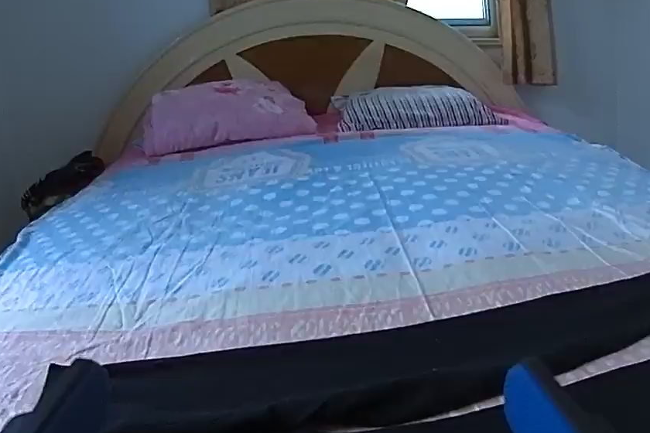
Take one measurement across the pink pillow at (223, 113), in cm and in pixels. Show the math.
Physical size: about 56.0 cm
Edges: (145, 125), (301, 102)
Size in the image = sqrt((301 - 145)^2 + (125 - 102)^2) = 158 px
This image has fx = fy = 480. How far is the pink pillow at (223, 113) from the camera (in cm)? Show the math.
Distance = focal length * physical size / size in the image = 480 * 56.0 / 158 = 170.1 cm
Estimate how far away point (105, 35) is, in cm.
186.2
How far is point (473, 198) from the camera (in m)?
0.914
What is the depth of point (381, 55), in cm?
190.7
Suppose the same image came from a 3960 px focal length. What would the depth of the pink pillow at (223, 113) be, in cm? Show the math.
Distance = focal length * physical size / size in the image = 3960 * 56.0 / 158 = 1403.5 cm
